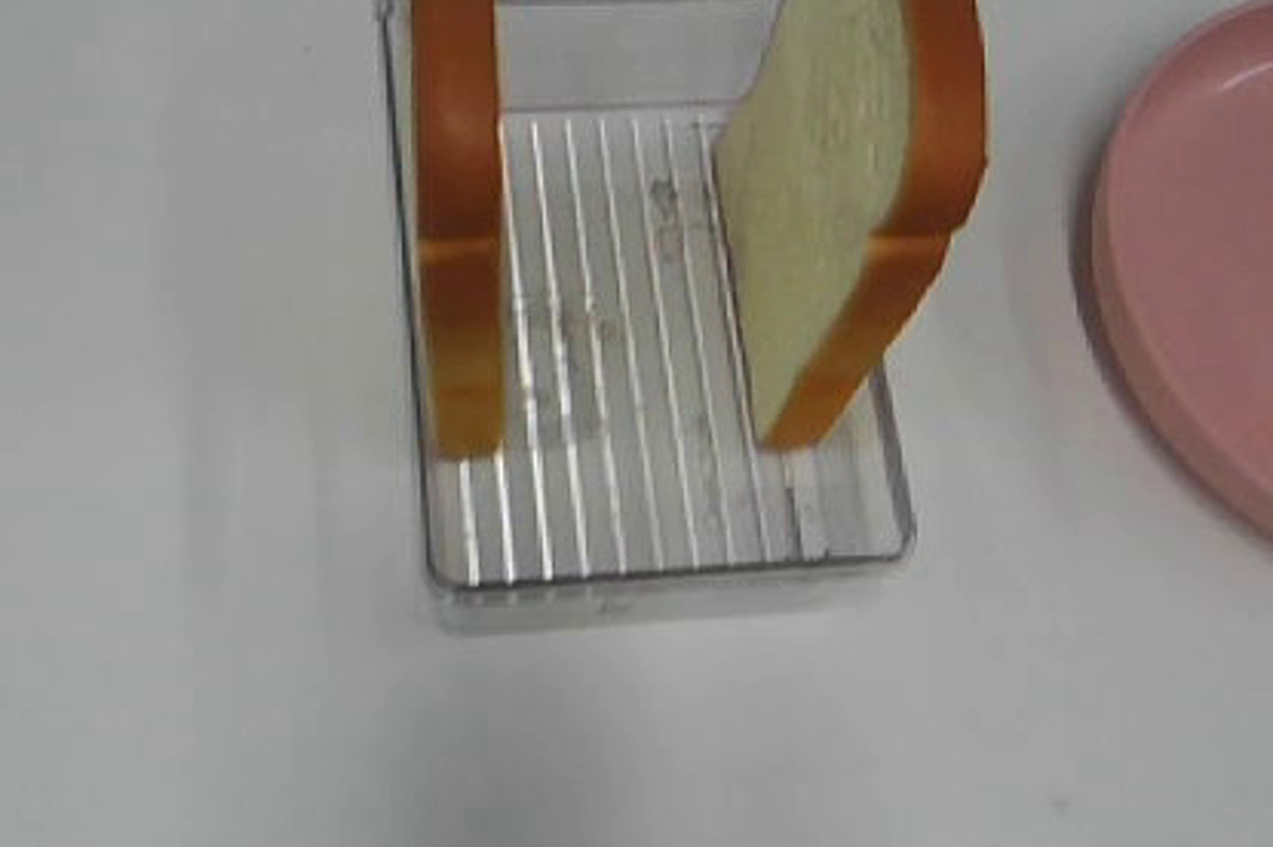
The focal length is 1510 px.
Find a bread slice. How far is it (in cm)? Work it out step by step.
Pixel: (464, 10)
Edges: (415, 203), (500, 200)
Size in the image = √((500 - 415)² + (203 - 200)²) = 85 px
Actual size ≈ 2.0 cm
Distance from the camera = focal length · actual size / size in the image = 1510 · 2.0 / 85 = 35.5 cm
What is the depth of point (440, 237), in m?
0.356
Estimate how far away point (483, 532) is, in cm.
44.7
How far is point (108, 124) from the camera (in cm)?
47.8
